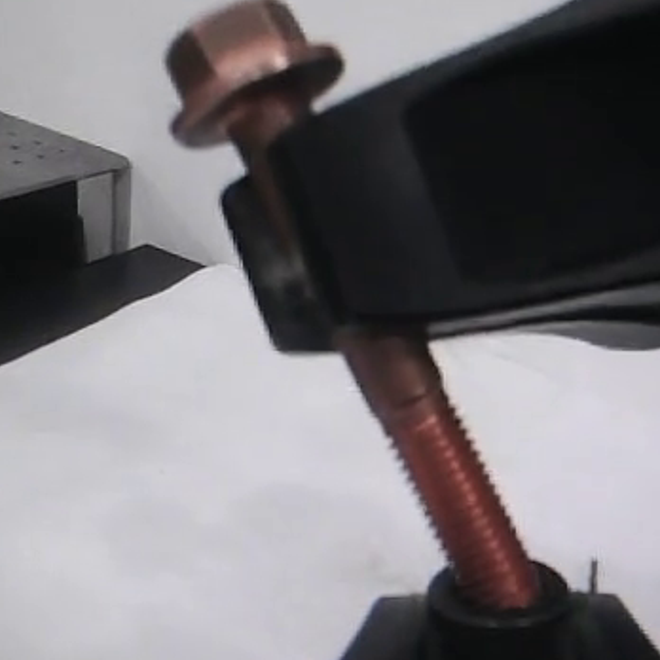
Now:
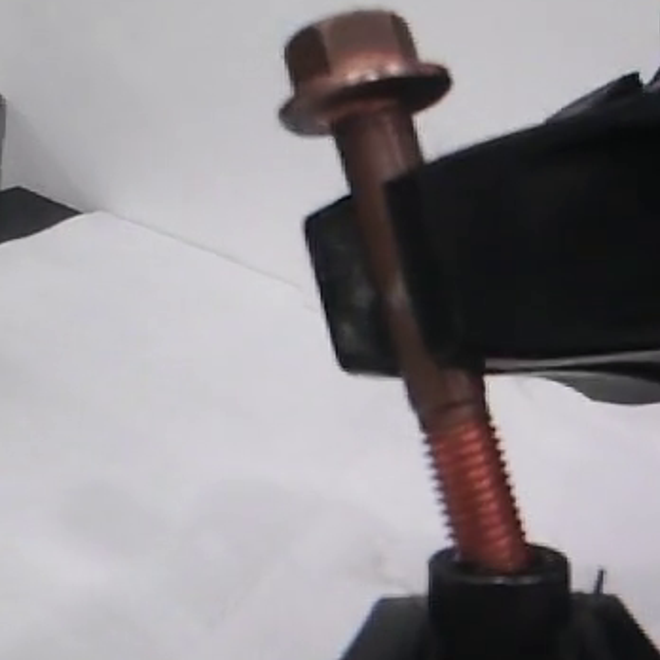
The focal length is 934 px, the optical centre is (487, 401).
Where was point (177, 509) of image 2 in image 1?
[303, 559]
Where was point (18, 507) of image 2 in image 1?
[155, 563]
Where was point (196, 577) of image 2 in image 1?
[324, 628]
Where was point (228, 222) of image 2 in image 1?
hidden
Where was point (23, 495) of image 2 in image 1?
[160, 551]
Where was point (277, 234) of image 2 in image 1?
hidden
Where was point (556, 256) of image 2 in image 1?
moved
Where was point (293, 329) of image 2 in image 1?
hidden
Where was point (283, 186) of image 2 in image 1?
hidden
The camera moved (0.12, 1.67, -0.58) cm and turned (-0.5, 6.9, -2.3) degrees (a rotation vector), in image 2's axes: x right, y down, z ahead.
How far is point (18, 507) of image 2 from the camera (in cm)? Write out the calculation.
In image 1: (155, 563)
Lens distortion: small
Without the rotation = (155, 563) rotated by (0.5, -6.9, 2.3) degrees = (16, 546)
Disparity in y = 546 - 507 = 39 px
Pixels from centre = 546 - 401 = 145 px
Depth = (focal length × move down - pixels from centre × move ahead) / disparity = (934 × 1.67 - 145 × (-0.58)) / 39 = (1559.78 - (-84.1)) / 39 = 1643.88 / 39 = 42.2 cm
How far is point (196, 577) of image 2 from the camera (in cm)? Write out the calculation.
In image 1: (324, 628)
Lens distortion: small
Without the rotation = (324, 628) rotated by (0.5, -6.9, 2.3) degrees = (196, 617)
Disparity in y = 617 - 577 = 40 px
Pixels from centre = 617 - 401 = 216 px
Depth = (focal length × move down - pixels from centre × move ahead) / disparity = (934 × 1.67 - 216 × (-0.58)) / 40 = (1559.78 - (-125.28)) / 40 = 1685.06 / 40 = 42.1 cm
